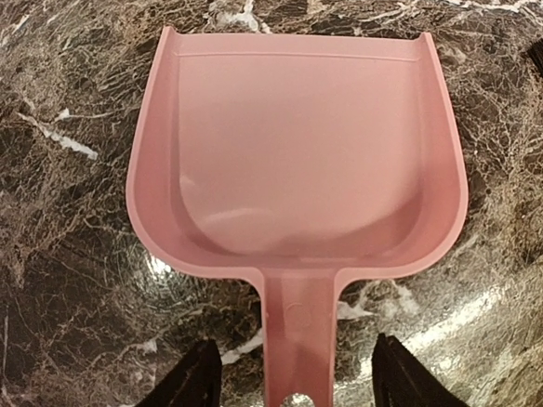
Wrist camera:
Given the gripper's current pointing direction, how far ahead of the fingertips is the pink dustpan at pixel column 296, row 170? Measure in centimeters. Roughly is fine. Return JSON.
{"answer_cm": 7}
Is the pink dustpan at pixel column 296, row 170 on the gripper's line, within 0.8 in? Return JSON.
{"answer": false}
